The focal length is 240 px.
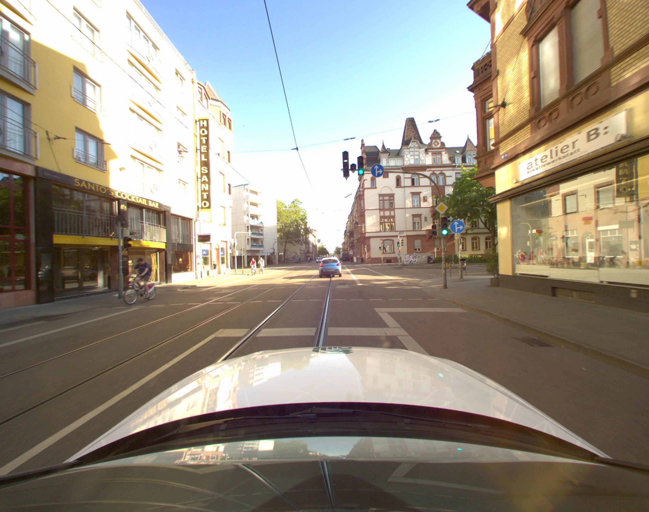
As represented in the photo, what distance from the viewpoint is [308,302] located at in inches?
330

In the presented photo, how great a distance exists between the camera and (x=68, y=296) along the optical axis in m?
10.5

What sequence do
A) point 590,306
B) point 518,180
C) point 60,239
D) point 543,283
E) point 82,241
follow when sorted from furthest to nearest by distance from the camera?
point 82,241, point 60,239, point 518,180, point 543,283, point 590,306

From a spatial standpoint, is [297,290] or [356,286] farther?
[356,286]

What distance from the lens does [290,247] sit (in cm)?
7975

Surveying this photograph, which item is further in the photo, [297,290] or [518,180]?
[297,290]

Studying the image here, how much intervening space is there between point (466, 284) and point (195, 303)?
11.2 meters

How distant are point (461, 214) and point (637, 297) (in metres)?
30.3

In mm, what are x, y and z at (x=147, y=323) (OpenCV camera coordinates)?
(-4744, 1767, 6340)

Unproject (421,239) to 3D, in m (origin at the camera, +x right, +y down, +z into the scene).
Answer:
(16.31, -2.62, 42.80)

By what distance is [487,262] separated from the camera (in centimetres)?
986

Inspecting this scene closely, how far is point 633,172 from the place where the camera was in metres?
6.53

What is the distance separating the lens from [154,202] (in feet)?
50.6

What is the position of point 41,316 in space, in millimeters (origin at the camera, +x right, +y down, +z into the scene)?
(-8804, 1870, 7449)

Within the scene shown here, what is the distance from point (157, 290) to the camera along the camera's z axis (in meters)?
11.0

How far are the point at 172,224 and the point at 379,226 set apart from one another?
108 feet

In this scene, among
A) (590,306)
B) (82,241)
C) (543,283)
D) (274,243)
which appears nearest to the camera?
(590,306)

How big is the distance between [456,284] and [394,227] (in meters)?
33.4

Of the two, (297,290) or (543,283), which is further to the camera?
(297,290)

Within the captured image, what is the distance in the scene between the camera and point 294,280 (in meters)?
17.0

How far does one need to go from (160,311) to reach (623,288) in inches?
477

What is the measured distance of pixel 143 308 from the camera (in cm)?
832

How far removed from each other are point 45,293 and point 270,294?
8.67m
